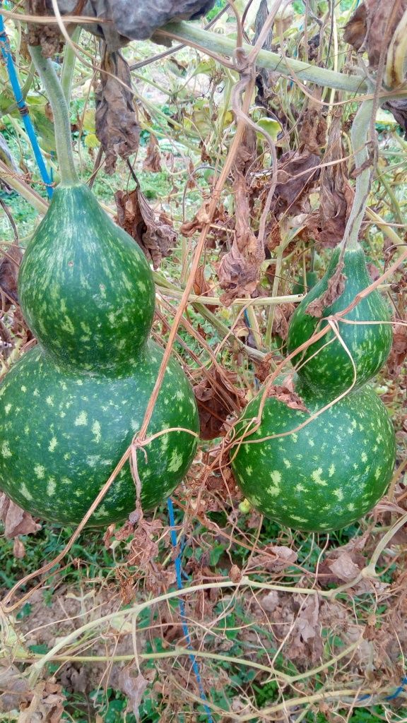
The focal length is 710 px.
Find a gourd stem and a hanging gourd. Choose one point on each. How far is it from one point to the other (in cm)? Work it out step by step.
Gourd stem: pixel (362, 176), depth ≈ 53.9 cm
Hanging gourd: pixel (328, 428), depth ≈ 68.9 cm
Gap in the image plane ≈ 20.5 cm
Depth gap = 68.9 - 53.9 = 15.0 cm
Distance = √(gap in the image plane² + depth gap²) = √(20.5² + 15.0²) = 25.4 cm
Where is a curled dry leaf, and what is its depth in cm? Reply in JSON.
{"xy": [243, 239], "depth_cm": 53.5}
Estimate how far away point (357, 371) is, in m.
0.64
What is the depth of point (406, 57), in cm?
46.5
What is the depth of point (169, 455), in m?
0.64
